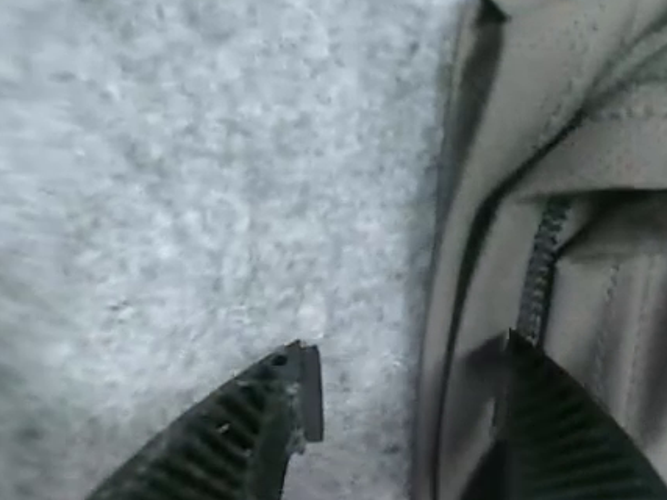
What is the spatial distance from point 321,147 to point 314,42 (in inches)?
0.60

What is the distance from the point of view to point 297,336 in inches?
4.84

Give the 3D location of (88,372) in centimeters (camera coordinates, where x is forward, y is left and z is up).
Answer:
(12.0, 4.0, -2.0)

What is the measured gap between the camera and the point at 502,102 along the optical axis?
9.9cm

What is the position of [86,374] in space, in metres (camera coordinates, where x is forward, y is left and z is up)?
(0.120, 0.041, -0.021)

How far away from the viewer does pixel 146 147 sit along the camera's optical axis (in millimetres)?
105

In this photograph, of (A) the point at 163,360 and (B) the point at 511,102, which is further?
(A) the point at 163,360

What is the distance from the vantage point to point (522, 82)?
98mm

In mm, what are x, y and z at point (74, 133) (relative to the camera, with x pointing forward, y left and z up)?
(102, 36, 16)

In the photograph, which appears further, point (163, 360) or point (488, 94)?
point (163, 360)

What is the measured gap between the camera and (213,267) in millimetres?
115

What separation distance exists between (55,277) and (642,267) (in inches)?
3.70

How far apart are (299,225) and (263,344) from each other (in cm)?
2.3

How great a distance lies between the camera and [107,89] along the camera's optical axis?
3.95 inches

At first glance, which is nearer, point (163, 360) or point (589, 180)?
point (589, 180)

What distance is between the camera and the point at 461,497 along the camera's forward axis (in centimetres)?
13.7

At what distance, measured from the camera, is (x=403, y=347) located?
0.418 feet

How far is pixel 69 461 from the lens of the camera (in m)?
0.127

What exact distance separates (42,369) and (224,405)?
32mm

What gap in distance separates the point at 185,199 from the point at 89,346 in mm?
30
